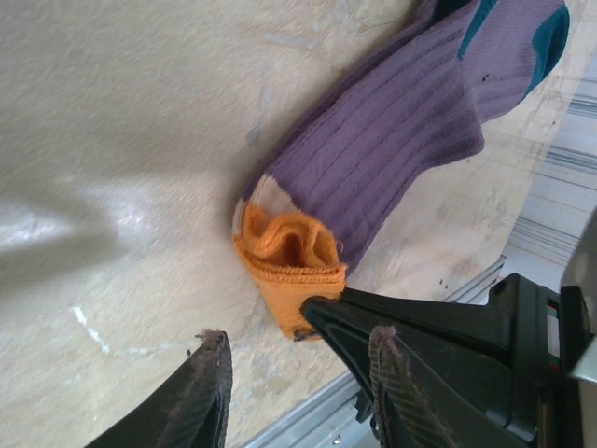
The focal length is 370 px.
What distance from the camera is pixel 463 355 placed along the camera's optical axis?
13.2 cm

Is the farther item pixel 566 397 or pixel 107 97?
pixel 566 397

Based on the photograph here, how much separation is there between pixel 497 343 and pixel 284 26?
0.441 feet

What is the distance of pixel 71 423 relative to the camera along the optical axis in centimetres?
11.8

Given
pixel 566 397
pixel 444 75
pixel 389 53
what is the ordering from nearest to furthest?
pixel 566 397
pixel 389 53
pixel 444 75

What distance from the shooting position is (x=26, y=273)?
9.0cm

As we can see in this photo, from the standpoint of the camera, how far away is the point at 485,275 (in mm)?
536

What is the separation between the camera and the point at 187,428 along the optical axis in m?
0.06

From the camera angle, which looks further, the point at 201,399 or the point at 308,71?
the point at 308,71

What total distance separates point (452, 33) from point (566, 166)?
0.49m

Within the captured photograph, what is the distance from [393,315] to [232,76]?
10.8cm

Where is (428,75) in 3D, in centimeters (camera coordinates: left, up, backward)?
(-6.2, 6.8, -16.8)

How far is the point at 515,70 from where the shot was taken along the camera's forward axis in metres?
0.24

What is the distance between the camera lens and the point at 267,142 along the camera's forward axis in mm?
129

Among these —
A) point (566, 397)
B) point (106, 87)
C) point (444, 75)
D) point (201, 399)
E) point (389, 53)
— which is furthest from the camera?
point (444, 75)

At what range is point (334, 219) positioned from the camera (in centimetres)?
16.4

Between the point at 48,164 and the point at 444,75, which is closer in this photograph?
the point at 48,164

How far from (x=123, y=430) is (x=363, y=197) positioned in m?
0.14

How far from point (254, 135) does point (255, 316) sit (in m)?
0.09

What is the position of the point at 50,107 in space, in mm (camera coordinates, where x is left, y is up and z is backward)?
(54, 25, -80)

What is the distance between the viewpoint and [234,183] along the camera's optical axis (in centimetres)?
12.6

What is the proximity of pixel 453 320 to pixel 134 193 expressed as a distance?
124mm

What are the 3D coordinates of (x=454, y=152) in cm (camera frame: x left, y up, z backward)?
(-9.2, 4.0, -20.9)
